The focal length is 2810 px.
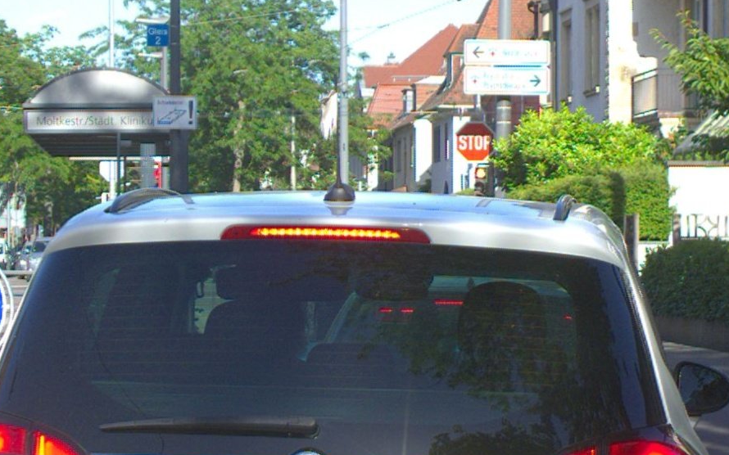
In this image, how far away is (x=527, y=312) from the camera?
5.88 m

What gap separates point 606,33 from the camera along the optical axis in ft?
234

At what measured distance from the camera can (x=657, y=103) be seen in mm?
67132

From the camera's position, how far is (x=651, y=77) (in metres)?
67.1

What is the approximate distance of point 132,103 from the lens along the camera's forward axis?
31.4 metres

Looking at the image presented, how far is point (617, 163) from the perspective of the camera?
57.0 meters

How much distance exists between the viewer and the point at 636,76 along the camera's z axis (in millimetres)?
67021

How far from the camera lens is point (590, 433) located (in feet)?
19.1

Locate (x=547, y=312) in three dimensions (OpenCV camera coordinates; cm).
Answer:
(39, 18, 592)

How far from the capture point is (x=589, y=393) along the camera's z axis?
5897 millimetres
